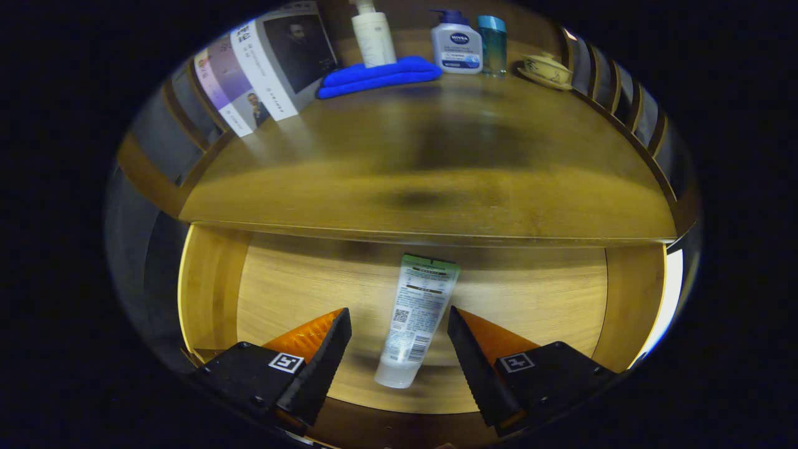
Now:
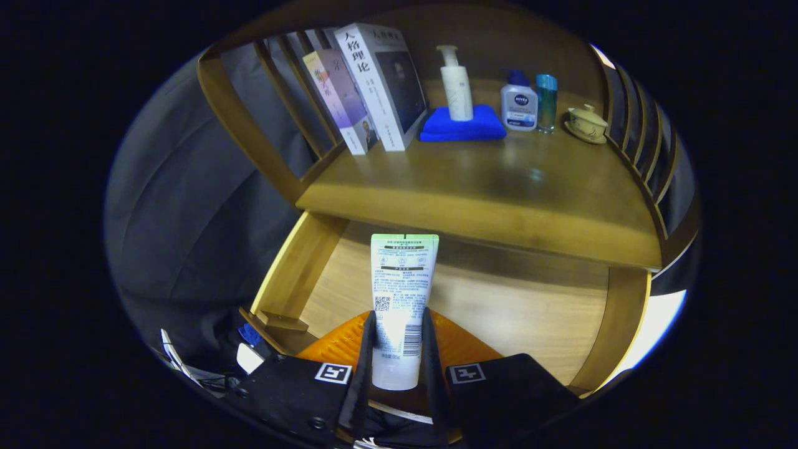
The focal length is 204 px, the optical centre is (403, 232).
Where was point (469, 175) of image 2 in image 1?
[385, 124]
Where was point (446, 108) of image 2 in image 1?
[360, 60]
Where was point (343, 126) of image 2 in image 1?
[221, 106]
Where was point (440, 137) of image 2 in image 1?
[347, 88]
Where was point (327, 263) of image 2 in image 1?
[241, 282]
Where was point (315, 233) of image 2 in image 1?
[210, 249]
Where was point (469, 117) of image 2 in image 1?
[389, 62]
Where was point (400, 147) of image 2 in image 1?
[291, 111]
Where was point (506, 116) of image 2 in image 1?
[440, 57]
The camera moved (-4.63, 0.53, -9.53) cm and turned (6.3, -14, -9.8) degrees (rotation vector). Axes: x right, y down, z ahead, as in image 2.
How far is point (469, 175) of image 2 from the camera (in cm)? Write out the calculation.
Match in image 1: (385, 124)
Lens distortion: too large to triangulate
Estimated depth ≈ 23.3 cm
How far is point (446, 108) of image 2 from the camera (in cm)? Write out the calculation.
Match in image 1: (360, 60)
Lens distortion: too large to triangulate
Estimated depth ≈ 34.1 cm
